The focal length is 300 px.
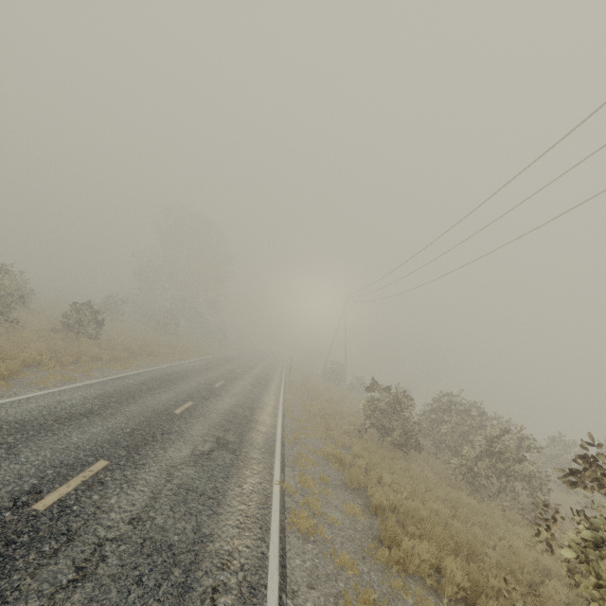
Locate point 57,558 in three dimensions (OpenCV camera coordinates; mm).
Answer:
(-3057, 3175, 3770)

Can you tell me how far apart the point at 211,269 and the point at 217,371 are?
28811mm

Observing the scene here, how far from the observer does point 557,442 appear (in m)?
17.9

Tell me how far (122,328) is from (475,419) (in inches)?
1171

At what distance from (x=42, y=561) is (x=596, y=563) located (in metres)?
7.29

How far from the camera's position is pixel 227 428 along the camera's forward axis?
1029 cm

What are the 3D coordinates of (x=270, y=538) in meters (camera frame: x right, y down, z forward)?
(-0.59, 4.27, 5.50)

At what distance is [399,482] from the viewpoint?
10367 millimetres

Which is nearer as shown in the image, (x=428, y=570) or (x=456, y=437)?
(x=428, y=570)

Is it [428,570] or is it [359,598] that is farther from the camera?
[428,570]

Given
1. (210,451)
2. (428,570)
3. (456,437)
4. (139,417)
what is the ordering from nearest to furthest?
(428,570), (210,451), (139,417), (456,437)

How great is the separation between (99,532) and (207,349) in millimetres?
30870

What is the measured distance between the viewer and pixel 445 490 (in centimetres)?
1034

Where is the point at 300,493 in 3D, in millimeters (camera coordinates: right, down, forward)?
(-61, 4902, 7785)

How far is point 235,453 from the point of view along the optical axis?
28.0 feet

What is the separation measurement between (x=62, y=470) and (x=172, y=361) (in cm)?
1670

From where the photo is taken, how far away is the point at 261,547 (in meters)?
5.18

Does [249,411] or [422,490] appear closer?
[422,490]

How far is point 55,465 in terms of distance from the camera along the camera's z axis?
5562 millimetres

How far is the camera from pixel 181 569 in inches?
165

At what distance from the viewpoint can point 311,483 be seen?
827 centimetres

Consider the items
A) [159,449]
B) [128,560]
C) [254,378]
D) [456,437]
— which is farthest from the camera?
[254,378]
